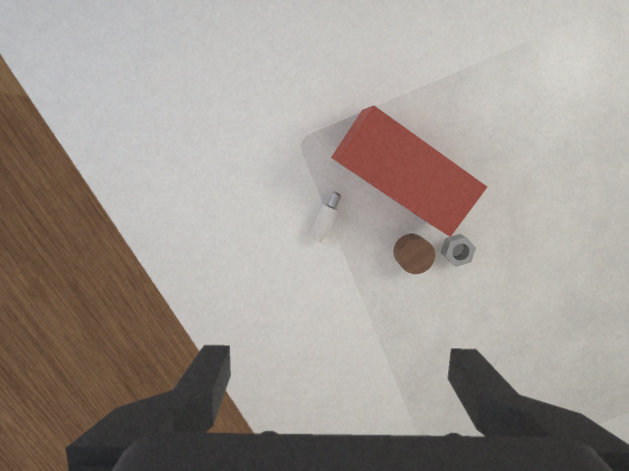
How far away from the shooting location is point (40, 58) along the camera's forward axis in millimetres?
326

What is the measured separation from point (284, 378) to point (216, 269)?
0.437 feet

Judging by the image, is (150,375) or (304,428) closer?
(304,428)

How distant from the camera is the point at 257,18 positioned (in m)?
0.328

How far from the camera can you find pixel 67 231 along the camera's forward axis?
69.7 centimetres

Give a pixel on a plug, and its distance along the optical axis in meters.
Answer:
(325,218), 0.356 meters

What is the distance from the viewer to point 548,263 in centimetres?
39.6

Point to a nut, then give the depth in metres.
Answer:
(465,253), 0.380 metres

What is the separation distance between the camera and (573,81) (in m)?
0.355

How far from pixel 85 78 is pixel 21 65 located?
51 mm

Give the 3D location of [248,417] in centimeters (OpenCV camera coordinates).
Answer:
(-6.9, 19.0, 41.7)

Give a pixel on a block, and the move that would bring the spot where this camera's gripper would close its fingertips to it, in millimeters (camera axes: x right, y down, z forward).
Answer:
[408,170], offset (65, -92, 187)

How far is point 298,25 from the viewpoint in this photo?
331 mm

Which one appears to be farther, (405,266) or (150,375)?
(150,375)

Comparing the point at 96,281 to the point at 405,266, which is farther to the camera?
the point at 96,281

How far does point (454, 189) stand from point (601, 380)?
0.298m

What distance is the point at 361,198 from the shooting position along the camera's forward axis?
369mm

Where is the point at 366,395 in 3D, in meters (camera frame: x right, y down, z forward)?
(0.054, 0.168, 0.419)

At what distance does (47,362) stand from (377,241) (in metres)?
0.465

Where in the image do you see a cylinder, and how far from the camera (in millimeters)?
[414, 253], 363 millimeters

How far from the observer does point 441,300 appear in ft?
1.307
